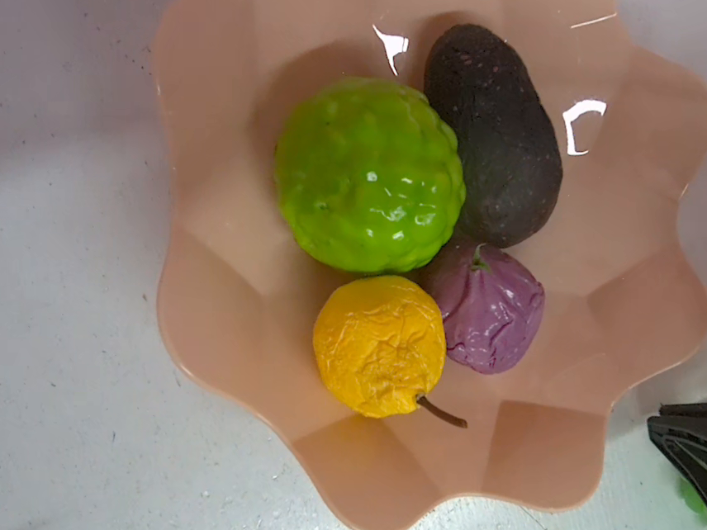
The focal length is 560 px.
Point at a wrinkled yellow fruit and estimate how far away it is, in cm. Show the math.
Location: (379, 348)
Endpoints: (370, 277), (388, 417)
Apparent size = sqrt((388 - 370)**2 + (417 - 277)**2) = 141 px
Real size ~ 5.2 cm
Distance from the camera = focal length * real size / apparent size = 560 * 5.2 / 141 = 20.7 cm
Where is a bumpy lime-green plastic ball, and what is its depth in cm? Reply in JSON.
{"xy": [365, 177], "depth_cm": 19.8}
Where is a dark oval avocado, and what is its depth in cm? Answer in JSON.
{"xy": [495, 134], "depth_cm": 23.1}
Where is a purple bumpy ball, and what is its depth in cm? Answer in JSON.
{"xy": [489, 309], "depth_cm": 23.2}
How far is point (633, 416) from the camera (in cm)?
33.5
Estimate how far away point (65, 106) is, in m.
0.23
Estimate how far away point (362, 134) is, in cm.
19.8
